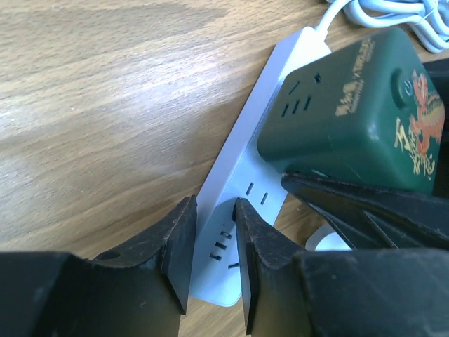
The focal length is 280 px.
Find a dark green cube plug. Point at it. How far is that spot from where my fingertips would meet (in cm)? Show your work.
Where the fingertips would meet: at (215, 202), depth ≈ 14.9 cm
Dark green cube plug: at (356, 116), depth ≈ 9.3 cm
Forward = object depth - fingertip depth = 9.3 - 14.9 = -5.6 cm
Right of the fingertips ≈ 5.0 cm
Down from the fingertips ≈ -3.5 cm
Total distance = sqrt(forward^2 + right^2 + down^2) = sqrt((-5.6)^2 + 5.0^2 + (-3.5)^2) = 8.3 cm
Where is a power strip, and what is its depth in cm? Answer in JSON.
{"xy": [239, 175], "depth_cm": 15.3}
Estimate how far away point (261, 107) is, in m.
0.160
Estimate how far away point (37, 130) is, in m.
0.126
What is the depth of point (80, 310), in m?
0.039
